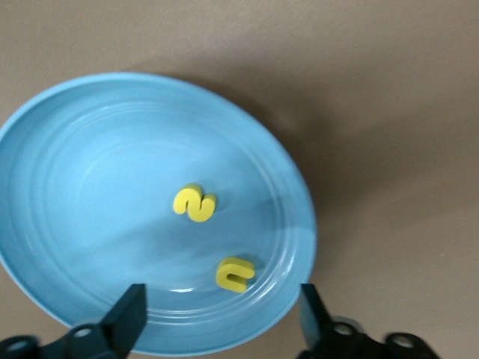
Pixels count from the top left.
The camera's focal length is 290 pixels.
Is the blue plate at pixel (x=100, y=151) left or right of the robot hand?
Looks like left.

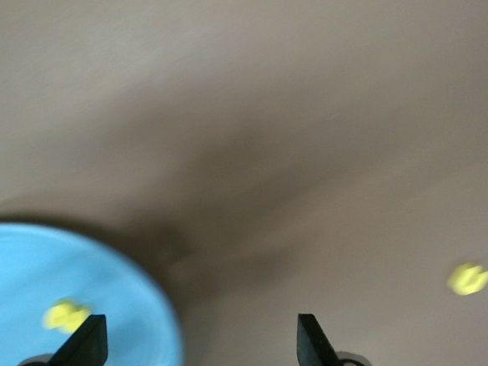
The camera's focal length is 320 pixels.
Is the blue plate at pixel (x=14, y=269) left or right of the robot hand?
Looks like left.

